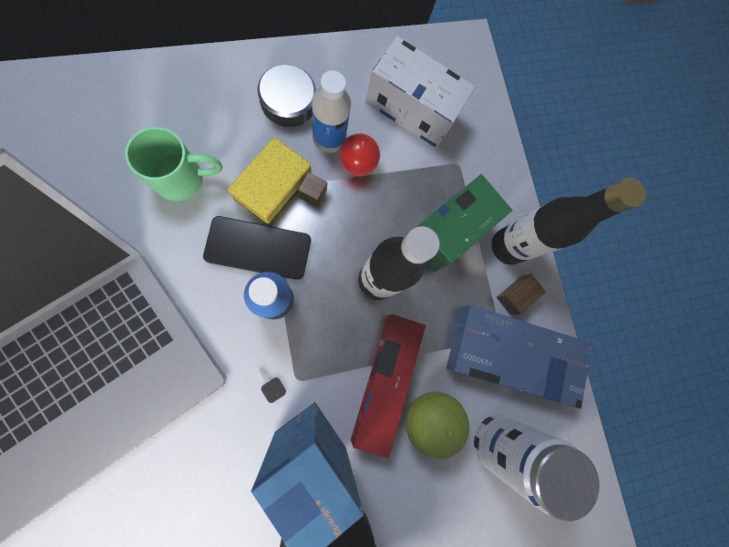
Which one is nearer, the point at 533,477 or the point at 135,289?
the point at 533,477

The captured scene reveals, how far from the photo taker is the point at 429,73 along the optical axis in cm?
52.8

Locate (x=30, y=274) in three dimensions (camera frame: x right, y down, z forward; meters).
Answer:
(-0.382, 0.002, 0.423)

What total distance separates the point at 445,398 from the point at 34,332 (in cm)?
52.8

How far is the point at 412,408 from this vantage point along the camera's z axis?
0.483 m

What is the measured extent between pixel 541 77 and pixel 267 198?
1.417m

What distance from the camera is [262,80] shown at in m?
0.536

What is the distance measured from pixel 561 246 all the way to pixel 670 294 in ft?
4.211

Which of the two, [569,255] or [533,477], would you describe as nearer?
[533,477]

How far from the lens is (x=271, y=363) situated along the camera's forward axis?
0.511 metres

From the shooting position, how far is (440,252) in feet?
1.628

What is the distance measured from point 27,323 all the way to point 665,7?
2.374 meters

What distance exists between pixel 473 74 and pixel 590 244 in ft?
3.303

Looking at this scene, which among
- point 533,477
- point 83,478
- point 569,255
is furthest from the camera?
point 569,255

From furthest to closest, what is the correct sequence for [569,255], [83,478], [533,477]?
1. [569,255]
2. [83,478]
3. [533,477]

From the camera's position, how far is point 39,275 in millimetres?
431

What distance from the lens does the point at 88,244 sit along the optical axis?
17.34 inches

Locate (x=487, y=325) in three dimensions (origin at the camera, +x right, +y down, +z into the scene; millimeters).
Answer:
(174, 72, 520)

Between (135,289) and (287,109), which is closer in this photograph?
(135,289)

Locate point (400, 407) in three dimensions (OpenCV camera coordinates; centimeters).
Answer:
(4.7, 17.7, 48.6)

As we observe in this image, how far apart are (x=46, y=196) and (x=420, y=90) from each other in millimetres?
462

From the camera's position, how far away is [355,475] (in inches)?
19.80

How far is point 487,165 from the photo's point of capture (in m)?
0.602
